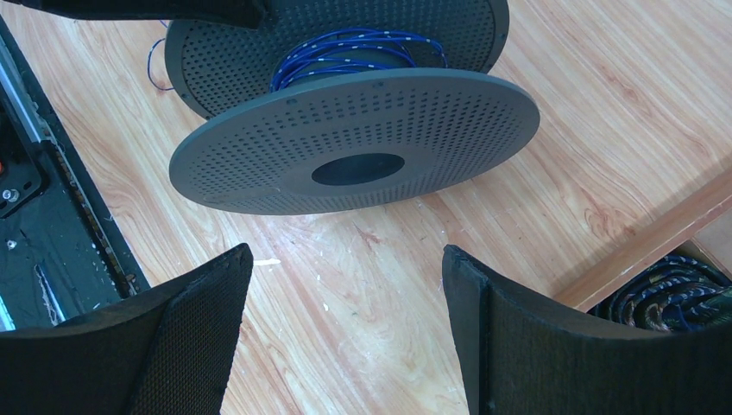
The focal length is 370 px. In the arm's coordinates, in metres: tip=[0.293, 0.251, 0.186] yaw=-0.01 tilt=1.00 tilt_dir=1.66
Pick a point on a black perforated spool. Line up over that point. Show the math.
Black perforated spool: pixel (448, 120)
Where the gripper would land: (389, 252)
Offset right in the image: about 0.041 m
Offset up in the image: about 0.055 m
Image right, in the arm's axes = (cos(yaw), sin(yaw)) = (cos(-0.01), sin(-0.01)) = (1.000, -0.010)
Image up, in the arm's axes = (-sin(yaw), cos(yaw)) = (0.010, 1.000)
Move = offset right * image right + offset up * image up = 0.041 * (1.000, -0.010) + 0.055 * (0.010, 1.000) = (0.042, 0.055) m
Goal = tip + move = (0.293, 0.251) + (0.042, 0.055) = (0.335, 0.306) m
Distance to move = sqrt(0.042^2 + 0.055^2) = 0.069 m
Lined up already (within 0.02 m)? 0.069 >= 0.02, so no
